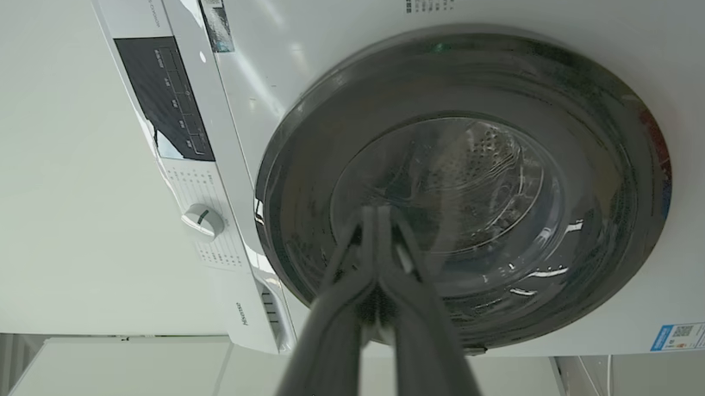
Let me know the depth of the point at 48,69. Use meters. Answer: That's 1.097 meters.
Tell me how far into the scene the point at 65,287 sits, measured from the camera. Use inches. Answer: Roughly 60.7 inches.
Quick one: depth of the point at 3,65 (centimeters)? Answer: 109.9 centimeters or so.
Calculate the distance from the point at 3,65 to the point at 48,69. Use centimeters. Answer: Close to 12.2 centimeters.
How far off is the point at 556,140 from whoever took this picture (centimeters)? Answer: I'd say 45.2 centimeters.
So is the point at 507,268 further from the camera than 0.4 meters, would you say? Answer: yep
